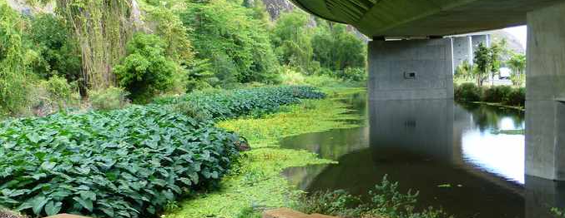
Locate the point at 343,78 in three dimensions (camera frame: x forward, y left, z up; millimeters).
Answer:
(69298, -6839, 3424)

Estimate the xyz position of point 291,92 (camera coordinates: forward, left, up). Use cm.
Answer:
(3886, -57, 103)

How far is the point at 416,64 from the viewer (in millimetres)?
35205

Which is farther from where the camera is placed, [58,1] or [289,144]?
[58,1]

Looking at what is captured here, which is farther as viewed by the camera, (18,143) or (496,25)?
(496,25)

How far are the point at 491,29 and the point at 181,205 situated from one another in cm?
2226

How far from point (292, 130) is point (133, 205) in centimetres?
1283

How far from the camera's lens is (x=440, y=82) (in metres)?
35.5

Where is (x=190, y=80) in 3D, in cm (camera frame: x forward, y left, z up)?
(3391, 510, 160)

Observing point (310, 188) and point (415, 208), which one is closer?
point (415, 208)

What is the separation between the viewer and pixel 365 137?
19035 mm

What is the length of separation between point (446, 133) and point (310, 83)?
4023 centimetres

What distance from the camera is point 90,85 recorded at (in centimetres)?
2571

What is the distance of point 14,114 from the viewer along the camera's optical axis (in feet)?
59.4

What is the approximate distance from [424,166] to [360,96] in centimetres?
3109

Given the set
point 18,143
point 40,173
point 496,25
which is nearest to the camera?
point 40,173

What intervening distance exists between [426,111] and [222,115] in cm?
973

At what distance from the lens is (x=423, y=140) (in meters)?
18.4

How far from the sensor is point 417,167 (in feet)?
44.2

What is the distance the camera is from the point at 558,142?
1087 cm

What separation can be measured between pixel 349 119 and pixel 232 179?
14.1 metres

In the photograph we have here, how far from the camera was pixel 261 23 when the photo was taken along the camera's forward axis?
196ft

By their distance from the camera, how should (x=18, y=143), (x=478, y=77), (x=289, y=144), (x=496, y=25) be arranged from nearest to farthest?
(x=18, y=143) < (x=289, y=144) < (x=496, y=25) < (x=478, y=77)
